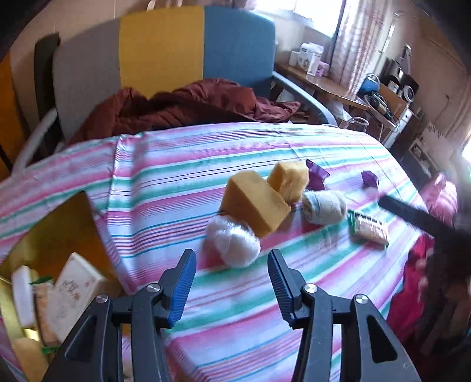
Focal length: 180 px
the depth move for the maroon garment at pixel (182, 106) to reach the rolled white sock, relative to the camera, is closer
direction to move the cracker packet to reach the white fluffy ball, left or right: left
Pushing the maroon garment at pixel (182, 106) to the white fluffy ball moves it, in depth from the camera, closer
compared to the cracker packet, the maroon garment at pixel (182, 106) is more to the left in this shot.
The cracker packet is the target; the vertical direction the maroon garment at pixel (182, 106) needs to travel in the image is down.
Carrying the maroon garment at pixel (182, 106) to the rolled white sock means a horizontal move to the right in the frame.
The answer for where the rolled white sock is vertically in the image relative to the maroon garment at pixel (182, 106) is down.
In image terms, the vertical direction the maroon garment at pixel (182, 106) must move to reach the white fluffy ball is down.
